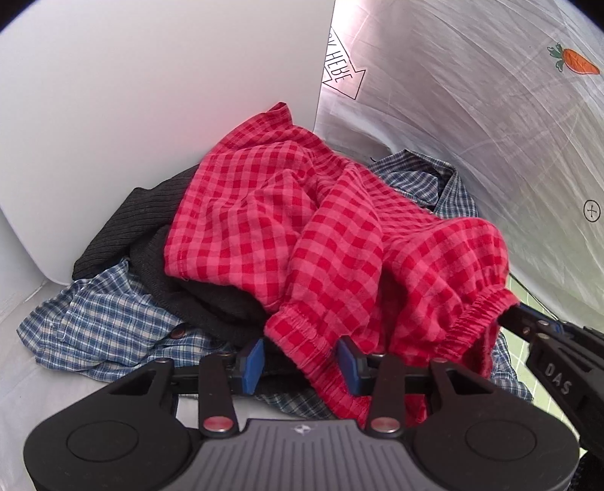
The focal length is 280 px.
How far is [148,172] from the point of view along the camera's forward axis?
0.729ft

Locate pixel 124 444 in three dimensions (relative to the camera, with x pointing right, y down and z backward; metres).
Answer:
(-0.039, 0.042, -0.041)

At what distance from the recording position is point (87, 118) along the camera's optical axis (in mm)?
147

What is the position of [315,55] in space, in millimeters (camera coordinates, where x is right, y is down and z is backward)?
(17, -242, -299)

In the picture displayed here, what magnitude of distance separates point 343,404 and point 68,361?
0.689ft

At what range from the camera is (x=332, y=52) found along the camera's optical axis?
1.082ft

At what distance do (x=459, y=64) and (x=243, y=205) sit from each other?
31.5 centimetres

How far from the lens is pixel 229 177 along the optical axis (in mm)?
248

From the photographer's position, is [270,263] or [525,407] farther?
[270,263]

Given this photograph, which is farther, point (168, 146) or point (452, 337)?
point (168, 146)

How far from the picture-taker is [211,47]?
0.195 m

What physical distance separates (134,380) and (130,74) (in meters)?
0.207

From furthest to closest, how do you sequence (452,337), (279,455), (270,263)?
(270,263)
(452,337)
(279,455)

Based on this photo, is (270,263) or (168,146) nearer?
(270,263)

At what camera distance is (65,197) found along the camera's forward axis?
0.162m

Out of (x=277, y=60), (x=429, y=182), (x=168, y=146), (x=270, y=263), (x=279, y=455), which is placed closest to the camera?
(x=279, y=455)

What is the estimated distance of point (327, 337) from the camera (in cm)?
15.1

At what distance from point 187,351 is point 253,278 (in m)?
0.078

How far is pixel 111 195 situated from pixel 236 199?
0.368 feet

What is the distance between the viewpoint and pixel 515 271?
31.8cm

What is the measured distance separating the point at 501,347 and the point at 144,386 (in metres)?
0.299

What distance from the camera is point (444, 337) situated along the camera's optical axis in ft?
0.462

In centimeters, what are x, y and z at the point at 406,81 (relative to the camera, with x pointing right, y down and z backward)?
(14.0, -22.4, -31.7)
